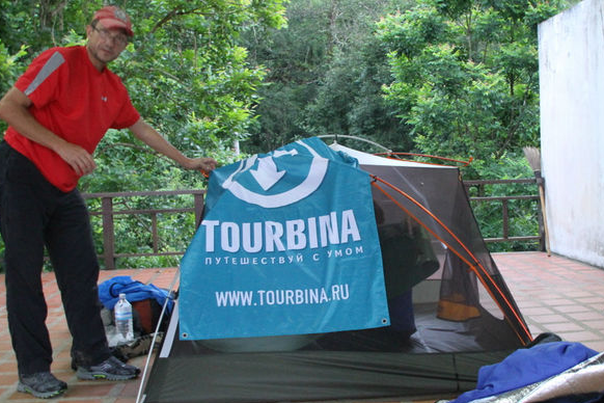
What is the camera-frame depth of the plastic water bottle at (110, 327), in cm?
404.5
